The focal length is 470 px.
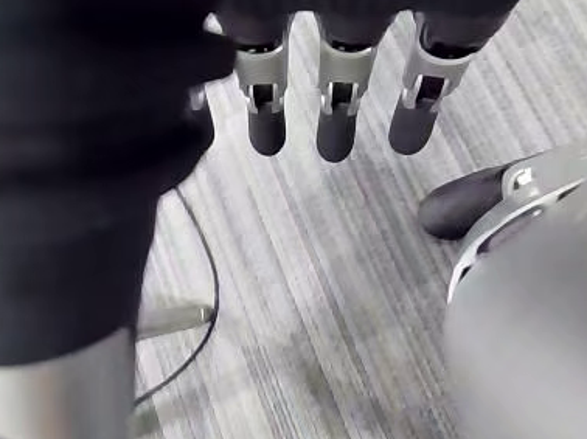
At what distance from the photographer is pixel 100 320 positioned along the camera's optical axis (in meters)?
0.10

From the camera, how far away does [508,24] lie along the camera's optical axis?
0.60 m

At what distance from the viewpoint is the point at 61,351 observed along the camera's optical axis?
9.4cm

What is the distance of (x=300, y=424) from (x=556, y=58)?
54.8cm

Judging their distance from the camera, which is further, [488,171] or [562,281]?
[488,171]

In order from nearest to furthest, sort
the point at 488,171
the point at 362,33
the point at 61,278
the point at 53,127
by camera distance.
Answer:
the point at 53,127 → the point at 61,278 → the point at 362,33 → the point at 488,171

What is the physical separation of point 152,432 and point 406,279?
0.42 m

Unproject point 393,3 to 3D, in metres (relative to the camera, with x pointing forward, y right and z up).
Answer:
(0.086, 0.018, 0.038)

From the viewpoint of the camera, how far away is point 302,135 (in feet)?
2.15

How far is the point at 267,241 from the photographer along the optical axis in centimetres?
65.1

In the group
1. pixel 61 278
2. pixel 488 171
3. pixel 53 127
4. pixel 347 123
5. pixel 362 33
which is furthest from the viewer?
pixel 488 171

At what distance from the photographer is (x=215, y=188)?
2.244 ft

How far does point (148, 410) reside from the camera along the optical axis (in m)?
0.67

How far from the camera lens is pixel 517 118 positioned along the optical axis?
582mm

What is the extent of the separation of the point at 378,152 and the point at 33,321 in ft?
1.87

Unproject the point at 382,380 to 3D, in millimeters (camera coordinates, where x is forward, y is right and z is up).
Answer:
(590, 110, -201)

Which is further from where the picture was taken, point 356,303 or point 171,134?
point 356,303

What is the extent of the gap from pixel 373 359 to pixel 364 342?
0.02 metres

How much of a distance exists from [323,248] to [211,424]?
0.956 ft

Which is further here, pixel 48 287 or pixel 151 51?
pixel 48 287

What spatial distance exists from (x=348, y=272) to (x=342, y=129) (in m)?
0.40

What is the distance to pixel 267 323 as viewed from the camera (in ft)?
2.09

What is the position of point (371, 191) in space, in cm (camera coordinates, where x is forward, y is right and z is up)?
(61.8, 10.1, 3.6)
